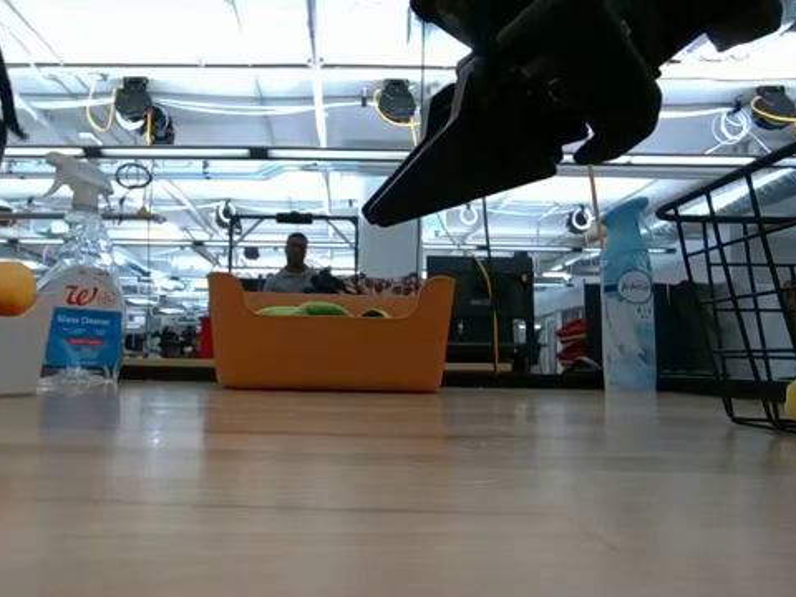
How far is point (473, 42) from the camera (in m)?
0.285
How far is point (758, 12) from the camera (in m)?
0.256
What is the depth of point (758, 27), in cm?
26.0
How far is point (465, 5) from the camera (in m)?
0.256
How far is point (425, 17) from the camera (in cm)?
28.6
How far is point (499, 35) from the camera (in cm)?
20.3
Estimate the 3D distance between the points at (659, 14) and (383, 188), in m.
0.147
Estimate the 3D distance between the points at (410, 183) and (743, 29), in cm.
18.7
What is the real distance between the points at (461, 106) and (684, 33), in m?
0.119
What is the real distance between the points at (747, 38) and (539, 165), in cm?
14.9
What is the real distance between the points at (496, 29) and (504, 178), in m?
0.078
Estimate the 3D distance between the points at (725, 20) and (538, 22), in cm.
16.8
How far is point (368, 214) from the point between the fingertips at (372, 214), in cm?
2.1
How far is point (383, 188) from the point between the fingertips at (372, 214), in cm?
2.7
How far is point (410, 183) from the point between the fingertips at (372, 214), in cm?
3.7
